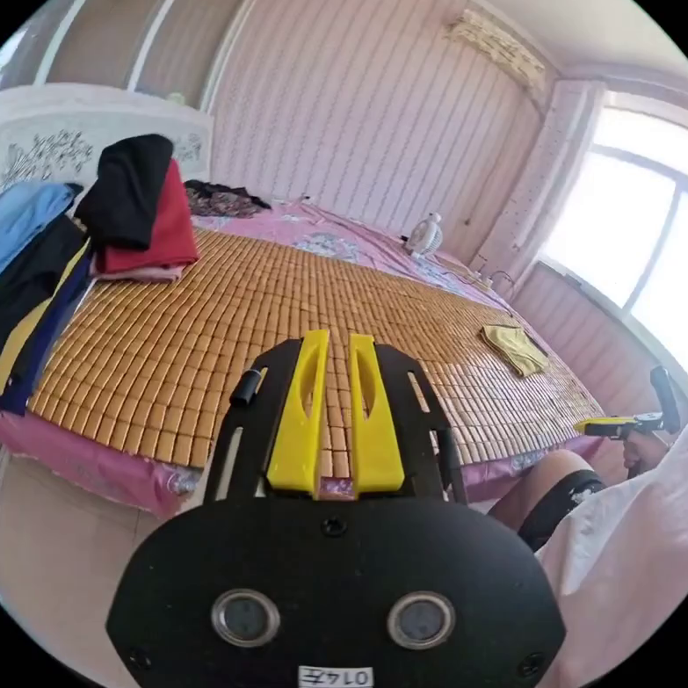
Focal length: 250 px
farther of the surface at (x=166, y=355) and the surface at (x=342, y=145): surface at (x=342, y=145)
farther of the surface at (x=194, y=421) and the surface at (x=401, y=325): surface at (x=401, y=325)
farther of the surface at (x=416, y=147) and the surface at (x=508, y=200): surface at (x=508, y=200)
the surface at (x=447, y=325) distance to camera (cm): 106.0
